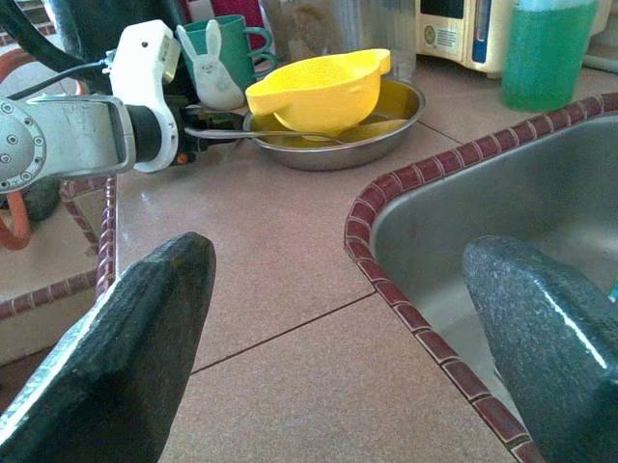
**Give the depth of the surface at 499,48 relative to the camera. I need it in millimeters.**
357 mm.

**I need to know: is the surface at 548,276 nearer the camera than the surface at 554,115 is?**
Yep.

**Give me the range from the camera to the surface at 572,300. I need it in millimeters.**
64 mm.

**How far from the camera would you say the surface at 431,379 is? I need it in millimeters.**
167 mm.

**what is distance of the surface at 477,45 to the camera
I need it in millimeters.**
376 mm.

